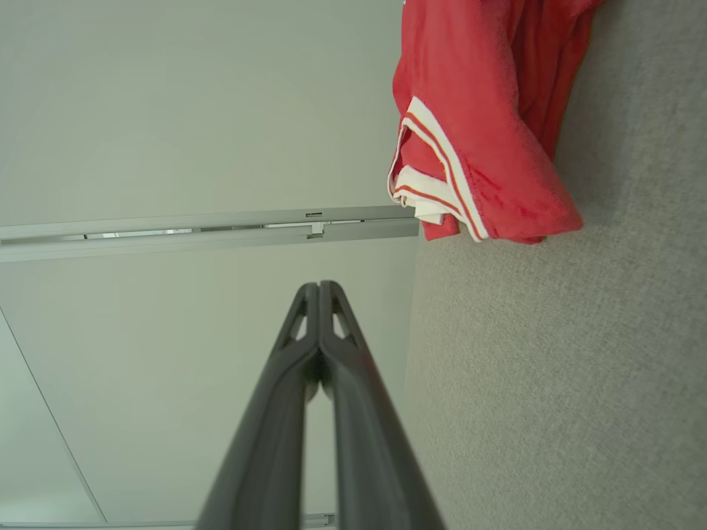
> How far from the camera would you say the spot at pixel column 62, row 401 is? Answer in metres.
about 0.538 m
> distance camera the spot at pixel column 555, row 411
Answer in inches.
about 7.4 in
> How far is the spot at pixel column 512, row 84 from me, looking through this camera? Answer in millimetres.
about 138 mm
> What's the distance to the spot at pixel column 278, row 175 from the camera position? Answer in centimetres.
about 45.7 cm
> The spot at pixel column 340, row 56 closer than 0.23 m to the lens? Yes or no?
no
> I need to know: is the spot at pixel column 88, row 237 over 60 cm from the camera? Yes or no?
no
